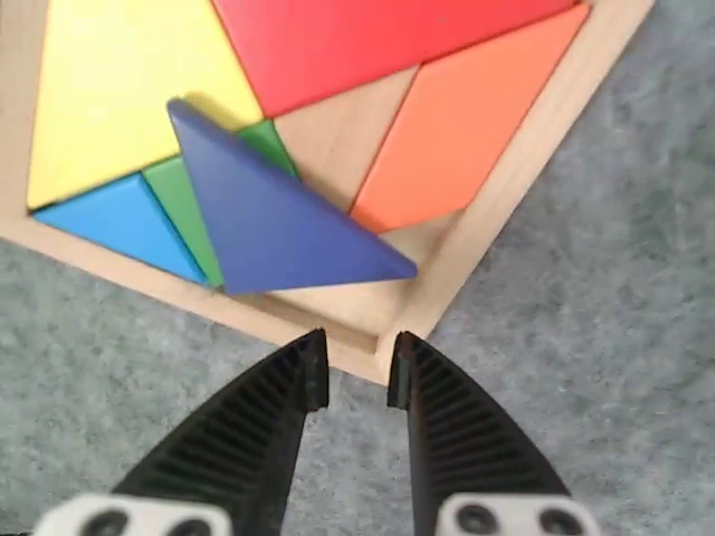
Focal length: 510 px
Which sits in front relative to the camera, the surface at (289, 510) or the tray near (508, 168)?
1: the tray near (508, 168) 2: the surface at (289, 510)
1
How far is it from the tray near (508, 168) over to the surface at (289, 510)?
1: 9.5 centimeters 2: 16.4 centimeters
2
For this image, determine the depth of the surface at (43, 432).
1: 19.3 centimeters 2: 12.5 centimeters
1
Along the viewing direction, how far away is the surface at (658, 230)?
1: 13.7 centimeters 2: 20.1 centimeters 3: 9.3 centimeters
1
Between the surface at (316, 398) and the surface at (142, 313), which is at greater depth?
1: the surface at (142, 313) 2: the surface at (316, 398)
1
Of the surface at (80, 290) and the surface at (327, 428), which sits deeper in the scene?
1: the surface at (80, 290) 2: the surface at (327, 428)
2
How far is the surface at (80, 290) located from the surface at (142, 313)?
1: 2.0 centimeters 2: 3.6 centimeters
1
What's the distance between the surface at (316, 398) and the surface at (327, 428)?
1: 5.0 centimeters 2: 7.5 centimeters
2
